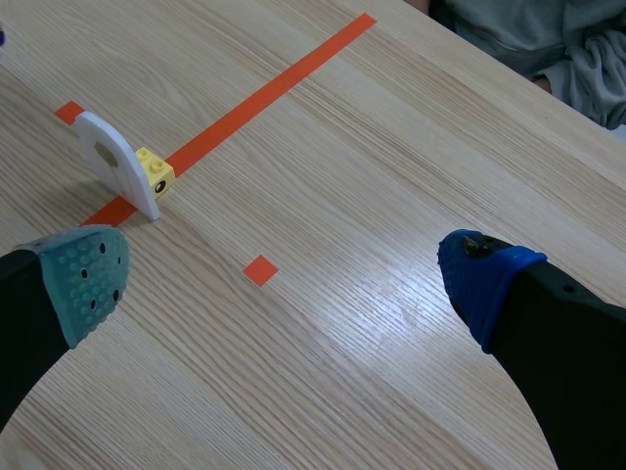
Query: If arms enter from the left and right edges of the photo and the nearer arm always does the grasp, should the right arm take the yellow brick located at 159,171?
Result: no
Query: Say someone nudges the yellow brick located at 159,171 straight toward the middle of the picture. Would it slide right or left?
Result: right
